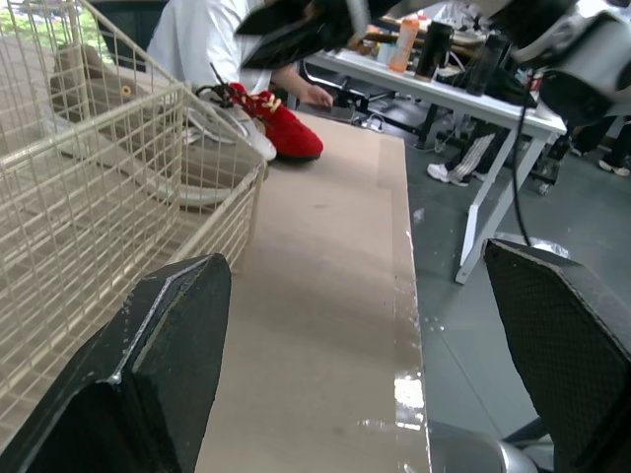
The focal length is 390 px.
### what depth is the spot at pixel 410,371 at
roughly 27.0 centimeters

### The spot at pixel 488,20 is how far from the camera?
roughly 28.5 centimeters

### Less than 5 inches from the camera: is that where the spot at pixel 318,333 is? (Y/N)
N

